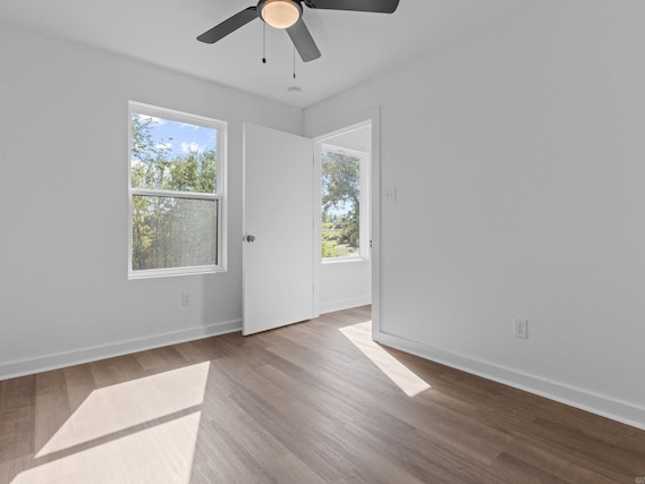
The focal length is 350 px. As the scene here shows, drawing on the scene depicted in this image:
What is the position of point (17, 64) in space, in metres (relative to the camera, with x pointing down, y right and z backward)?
(-1.28, -2.20, -2.43)

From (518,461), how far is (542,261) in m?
1.23

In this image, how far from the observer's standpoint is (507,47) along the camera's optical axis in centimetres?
245

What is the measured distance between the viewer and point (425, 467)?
1.54m

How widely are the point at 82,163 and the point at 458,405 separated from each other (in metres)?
3.19

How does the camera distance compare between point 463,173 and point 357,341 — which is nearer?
point 463,173

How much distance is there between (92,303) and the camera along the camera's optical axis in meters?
2.75

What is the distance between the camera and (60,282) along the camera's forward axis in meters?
2.61

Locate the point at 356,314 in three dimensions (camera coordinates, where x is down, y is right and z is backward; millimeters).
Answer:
(895, 415, -4349)

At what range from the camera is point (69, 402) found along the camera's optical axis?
2.07 metres

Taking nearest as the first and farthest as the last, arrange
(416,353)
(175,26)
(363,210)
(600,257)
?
(600,257) < (175,26) < (416,353) < (363,210)

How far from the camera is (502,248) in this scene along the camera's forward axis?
249cm

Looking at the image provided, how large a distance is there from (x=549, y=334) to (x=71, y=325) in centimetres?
341

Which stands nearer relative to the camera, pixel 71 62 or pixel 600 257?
pixel 600 257

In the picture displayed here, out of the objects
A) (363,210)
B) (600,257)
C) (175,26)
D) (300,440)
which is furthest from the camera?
(363,210)

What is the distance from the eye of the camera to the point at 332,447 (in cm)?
168

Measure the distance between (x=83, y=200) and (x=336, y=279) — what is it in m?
2.94

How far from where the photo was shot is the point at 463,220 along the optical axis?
8.86 feet

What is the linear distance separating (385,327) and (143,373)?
6.69 feet

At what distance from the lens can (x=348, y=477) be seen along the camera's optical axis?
1.47 metres

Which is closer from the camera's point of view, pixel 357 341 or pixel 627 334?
pixel 627 334

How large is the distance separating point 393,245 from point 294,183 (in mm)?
1334

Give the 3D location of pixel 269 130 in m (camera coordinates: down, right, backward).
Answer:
(-1.15, -0.56, -3.61)
